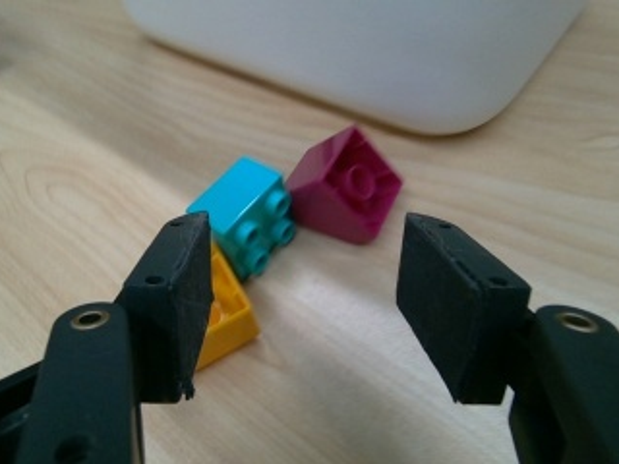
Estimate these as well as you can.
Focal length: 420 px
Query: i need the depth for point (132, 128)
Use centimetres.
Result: 22.1 centimeters, roughly.
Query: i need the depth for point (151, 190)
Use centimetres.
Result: 19.1 centimeters, roughly.
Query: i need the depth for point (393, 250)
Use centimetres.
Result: 16.2 centimeters, roughly.
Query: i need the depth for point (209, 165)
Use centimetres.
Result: 19.8 centimeters, roughly.
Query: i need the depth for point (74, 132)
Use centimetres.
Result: 22.4 centimeters, roughly.
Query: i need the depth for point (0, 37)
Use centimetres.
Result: 30.6 centimeters, roughly.
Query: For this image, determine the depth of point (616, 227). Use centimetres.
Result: It's roughly 16.2 centimeters from the lens.
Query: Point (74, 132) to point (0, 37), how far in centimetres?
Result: Somewhere around 16.7 centimeters.
